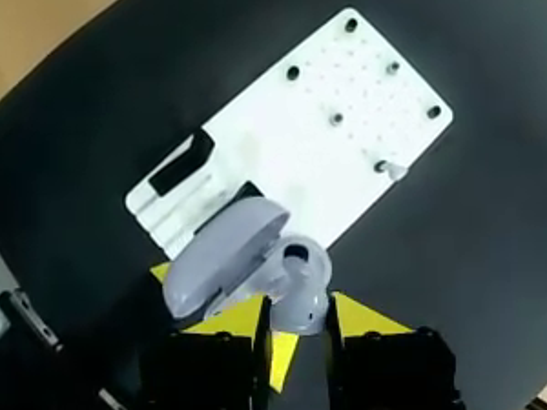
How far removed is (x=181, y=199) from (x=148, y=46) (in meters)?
0.160

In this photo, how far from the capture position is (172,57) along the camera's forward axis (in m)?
0.355

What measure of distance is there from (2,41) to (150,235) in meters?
1.340

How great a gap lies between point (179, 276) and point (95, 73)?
12.86 inches

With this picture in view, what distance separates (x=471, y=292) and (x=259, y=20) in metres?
0.355

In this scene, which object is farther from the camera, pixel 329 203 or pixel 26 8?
pixel 26 8

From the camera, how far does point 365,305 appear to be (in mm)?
355

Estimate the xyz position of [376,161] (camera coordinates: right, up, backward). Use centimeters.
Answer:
(9.6, 4.0, -35.1)

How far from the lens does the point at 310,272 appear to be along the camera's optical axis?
0.128 metres

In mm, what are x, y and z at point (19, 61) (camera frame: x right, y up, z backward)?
(-938, 479, -1105)

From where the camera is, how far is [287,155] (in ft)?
1.144

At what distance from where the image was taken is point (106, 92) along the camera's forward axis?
353mm

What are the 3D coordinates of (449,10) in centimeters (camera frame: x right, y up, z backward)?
(19.6, 21.7, -36.1)

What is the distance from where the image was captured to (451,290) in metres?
0.357

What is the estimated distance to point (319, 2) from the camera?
0.358 meters

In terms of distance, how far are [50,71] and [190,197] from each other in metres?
0.216

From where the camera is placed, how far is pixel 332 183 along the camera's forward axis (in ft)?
1.147

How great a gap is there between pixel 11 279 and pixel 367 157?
0.394 meters

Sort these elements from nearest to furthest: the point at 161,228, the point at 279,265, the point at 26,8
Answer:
the point at 279,265
the point at 161,228
the point at 26,8

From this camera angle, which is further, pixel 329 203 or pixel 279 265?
pixel 329 203

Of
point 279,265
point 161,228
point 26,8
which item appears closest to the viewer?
point 279,265

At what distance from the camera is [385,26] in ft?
1.177

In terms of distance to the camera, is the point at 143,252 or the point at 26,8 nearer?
the point at 143,252
